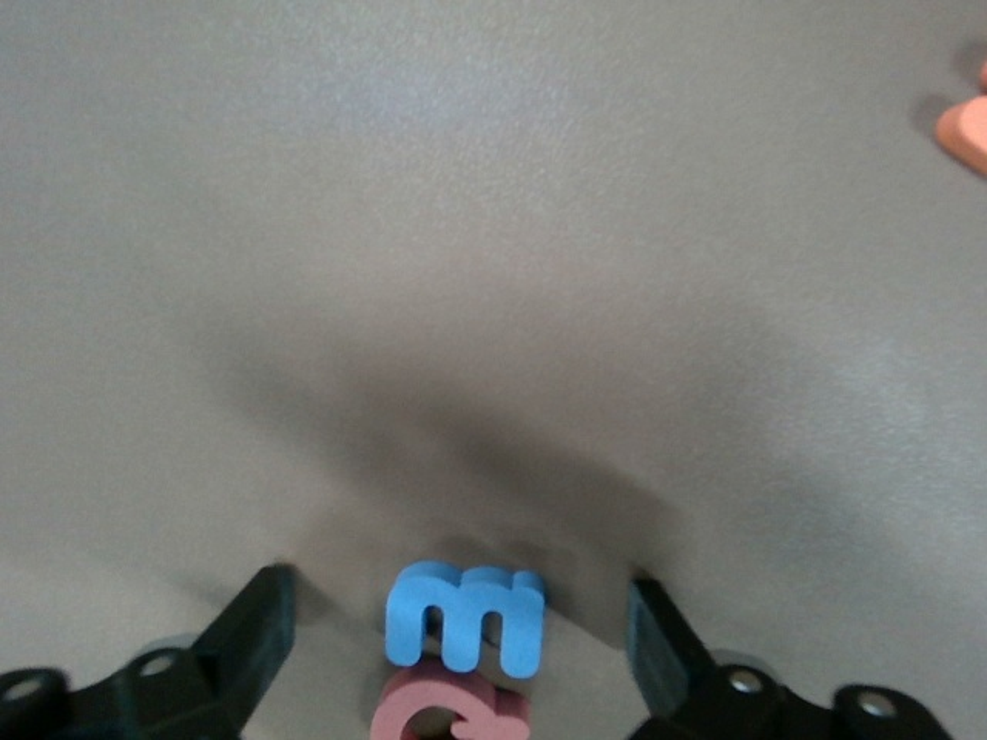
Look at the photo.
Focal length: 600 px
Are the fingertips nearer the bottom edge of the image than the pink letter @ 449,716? no
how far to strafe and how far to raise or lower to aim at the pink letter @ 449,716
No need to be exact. left by 0 cm, then down by 2 cm
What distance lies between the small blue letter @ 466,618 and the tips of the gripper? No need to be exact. 3 cm
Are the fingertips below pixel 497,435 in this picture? yes
